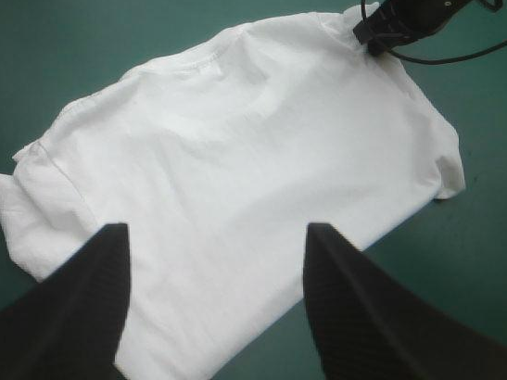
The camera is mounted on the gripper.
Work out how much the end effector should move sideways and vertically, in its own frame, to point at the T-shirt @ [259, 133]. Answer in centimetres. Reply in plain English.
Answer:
The in-plane displacement from the gripper axis to the T-shirt @ [259, 133] amounts to 4.7 centimeters right and 10.4 centimeters down.
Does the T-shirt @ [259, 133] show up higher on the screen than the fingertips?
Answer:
Yes.
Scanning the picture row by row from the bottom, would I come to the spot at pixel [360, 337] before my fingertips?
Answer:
Yes.
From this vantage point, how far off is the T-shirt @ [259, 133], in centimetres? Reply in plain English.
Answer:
The camera is 49.9 centimeters from the T-shirt @ [259, 133].
